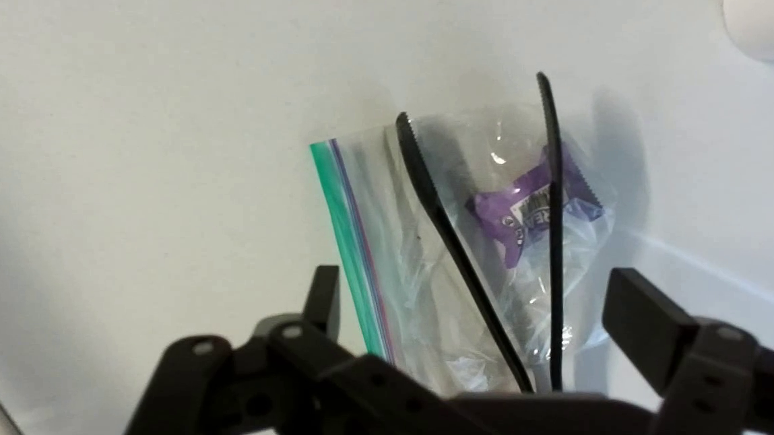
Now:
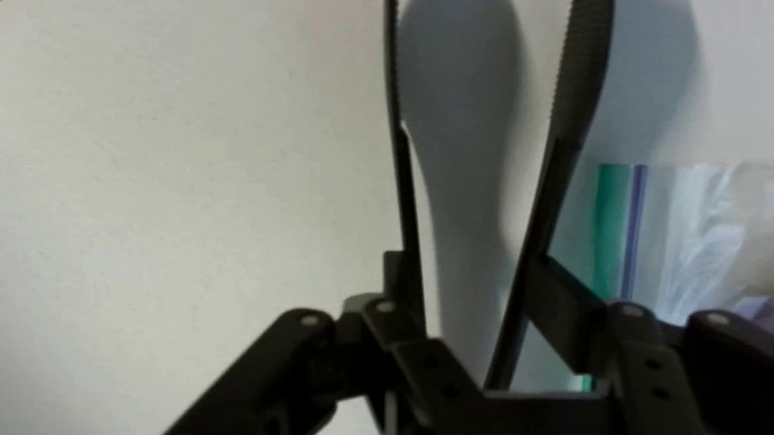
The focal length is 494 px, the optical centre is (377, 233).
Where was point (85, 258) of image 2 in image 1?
[38, 84]
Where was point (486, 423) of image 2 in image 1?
on the gripper
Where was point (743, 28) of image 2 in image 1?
out of view
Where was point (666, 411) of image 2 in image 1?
on the gripper
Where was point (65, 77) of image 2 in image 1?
out of view
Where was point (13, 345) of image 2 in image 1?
out of view
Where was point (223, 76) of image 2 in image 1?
out of view
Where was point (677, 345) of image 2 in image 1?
on the gripper
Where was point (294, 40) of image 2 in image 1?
out of view
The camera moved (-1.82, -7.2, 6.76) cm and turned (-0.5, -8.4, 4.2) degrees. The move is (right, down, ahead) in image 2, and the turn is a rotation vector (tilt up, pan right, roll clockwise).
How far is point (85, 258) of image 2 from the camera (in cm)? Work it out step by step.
In image 1: (38, 84)
Lens distortion: small
With the camera's turn undone = (38, 84) rotated by (0.5, 8.4, -4.2) degrees = (126, 113)
Disparity in y = 113 − 258 = -145 px
Pixels from centre = 113 − 233 = -120 px
Depth = (focal length × move down − pixels from centre × move ahead) / disparity = (494 × (-7.2) − (-120) × 6.76) / (-145) = (-3556.8 − (-811.2)) / (-145) = -2745.6 / (-145) = 18.9 cm
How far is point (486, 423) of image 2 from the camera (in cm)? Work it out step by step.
In image 1: it moves with the camera, so can't triangulate
Depth by eye ≈ 7.7 cm
